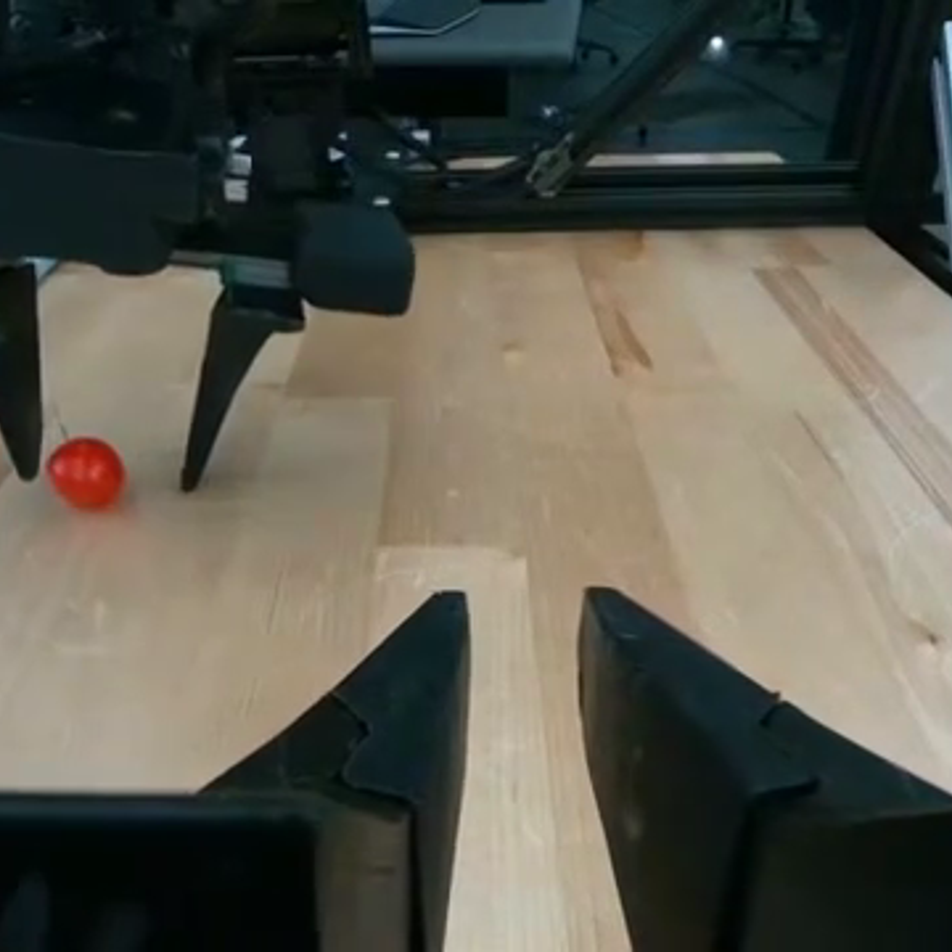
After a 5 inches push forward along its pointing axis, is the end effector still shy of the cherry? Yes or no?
Yes.
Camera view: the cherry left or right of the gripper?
left
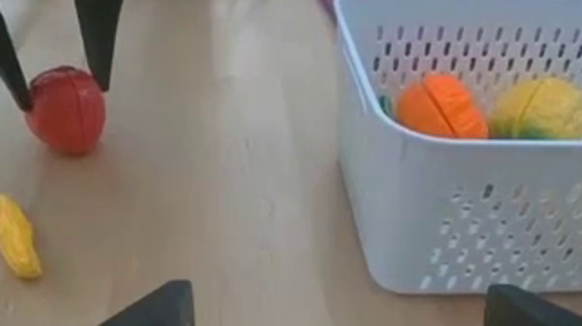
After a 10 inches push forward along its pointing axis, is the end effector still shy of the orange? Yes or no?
No.
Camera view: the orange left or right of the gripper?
right
